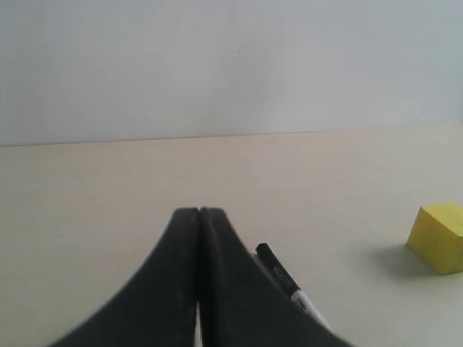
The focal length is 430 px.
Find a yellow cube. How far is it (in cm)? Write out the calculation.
Pixel: (448, 236)
Endpoints: (434, 269), (462, 207)
Span in the image = √((462 − 434)² + (269 − 207)²) = 68 px
Real span ≈ 8.9 cm
Distance from the camera = focal length × real span ÷ span in the image = 430 × 8.9 ÷ 68 = 56.3 cm
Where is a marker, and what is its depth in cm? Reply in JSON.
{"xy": [281, 274], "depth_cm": 47.5}
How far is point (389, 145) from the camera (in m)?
0.857
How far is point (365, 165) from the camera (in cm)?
76.7
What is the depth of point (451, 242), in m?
0.514
